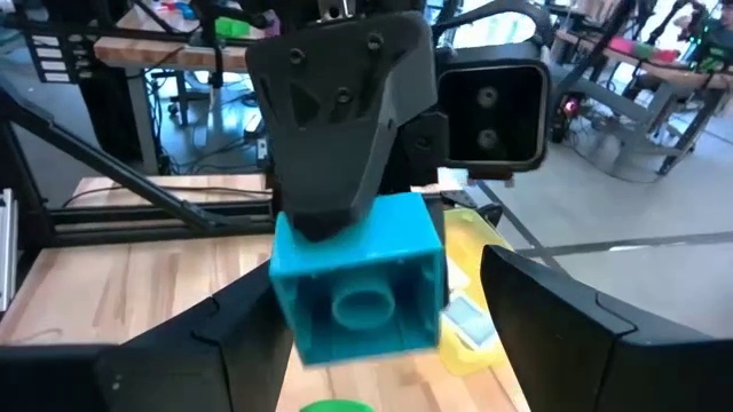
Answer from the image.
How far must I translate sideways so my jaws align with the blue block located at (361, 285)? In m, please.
0.011 meters to the left.
